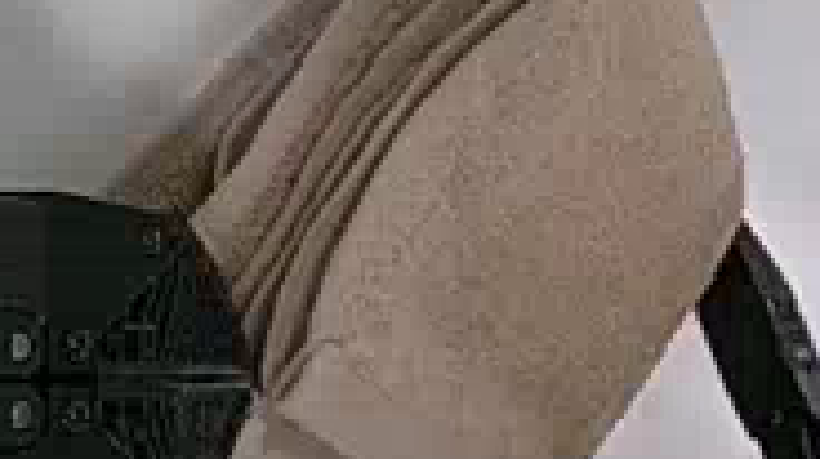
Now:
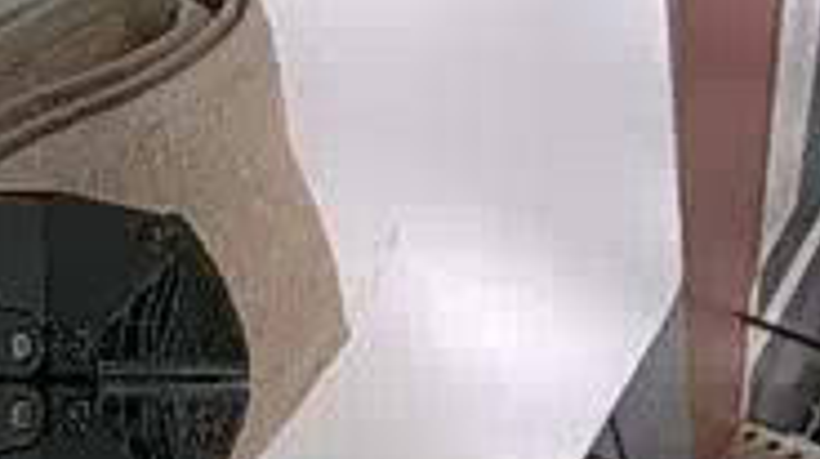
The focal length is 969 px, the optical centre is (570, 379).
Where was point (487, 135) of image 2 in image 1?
[769, 77]
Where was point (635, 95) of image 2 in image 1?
out of view
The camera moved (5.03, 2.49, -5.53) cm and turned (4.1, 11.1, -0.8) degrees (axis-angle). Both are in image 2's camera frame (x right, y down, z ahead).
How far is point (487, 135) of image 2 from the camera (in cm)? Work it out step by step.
In image 1: (769, 77)
Lens distortion: small
With the camera's turn undone = (769, 77) rotated by (-4.1, -11.1, 0.8) degrees = (580, 158)
Disparity in x = 580 − 487 = 93 px
Pixels from centre = 580 − 570 = 10 px
Depth = (focal length × move right − pixels from centre × move ahead) / disparity = (969 × 5.03 − 10 × (-5.53)) / 93 = (4874.07 − (-55.3)) / 93 = 4929.37 / 93 = 53.0 cm
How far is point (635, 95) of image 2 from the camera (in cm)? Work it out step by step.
In image 1: out of view, so can't triangulate
Depth ≈ 69.1 cm
